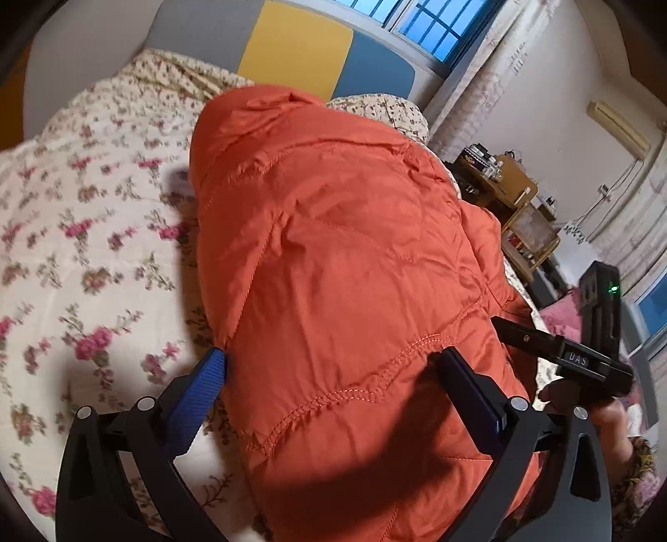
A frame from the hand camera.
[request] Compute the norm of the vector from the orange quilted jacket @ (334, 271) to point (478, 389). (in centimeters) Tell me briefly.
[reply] Around 7.4 centimeters, point to point.
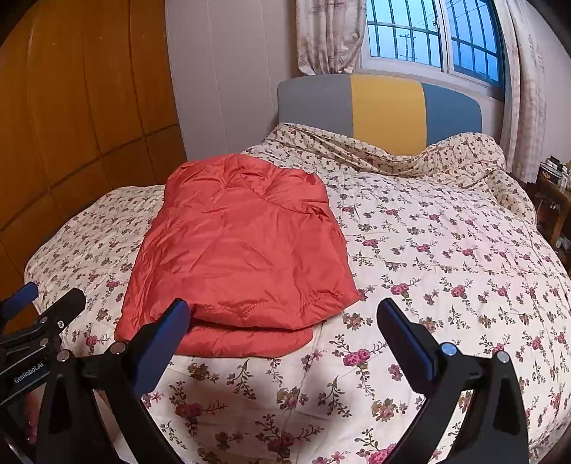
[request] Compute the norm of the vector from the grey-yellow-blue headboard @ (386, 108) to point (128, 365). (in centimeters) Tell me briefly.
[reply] Around 121.1 centimeters, point to point.
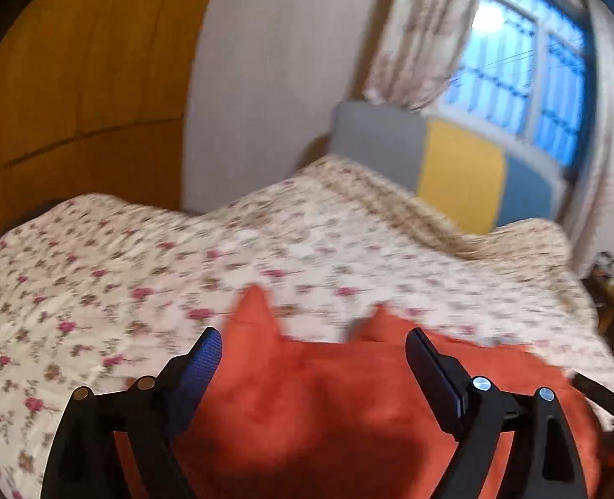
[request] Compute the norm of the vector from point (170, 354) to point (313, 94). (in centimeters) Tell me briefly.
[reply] Around 131.9 centimeters, point to point.
